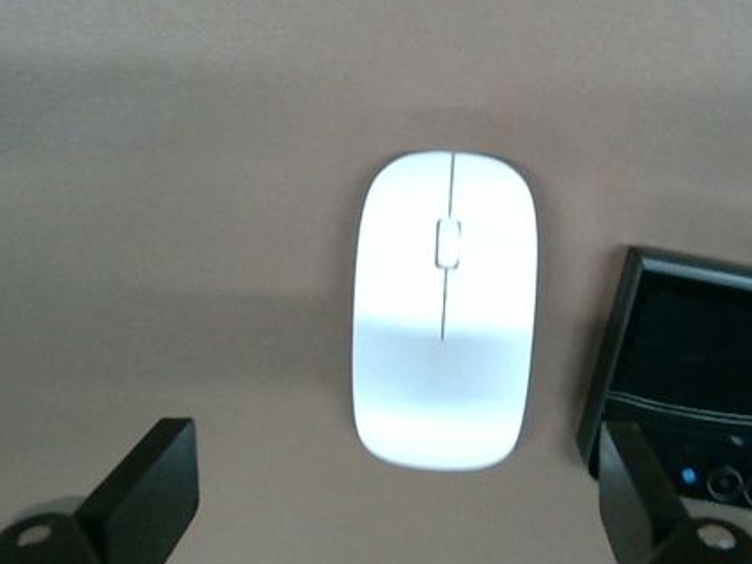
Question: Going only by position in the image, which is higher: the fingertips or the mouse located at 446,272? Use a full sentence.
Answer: The mouse located at 446,272 is higher in the image.

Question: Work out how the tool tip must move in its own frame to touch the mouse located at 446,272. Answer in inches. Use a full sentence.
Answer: The hand-frame displacement from the fingertips to the mouse located at 446,272 is 0.5 in to the right, 1.4 in up and 2.0 in forward.

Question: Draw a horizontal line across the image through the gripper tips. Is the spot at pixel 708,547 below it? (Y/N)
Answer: Y.

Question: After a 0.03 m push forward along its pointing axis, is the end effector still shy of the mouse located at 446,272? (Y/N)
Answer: Y

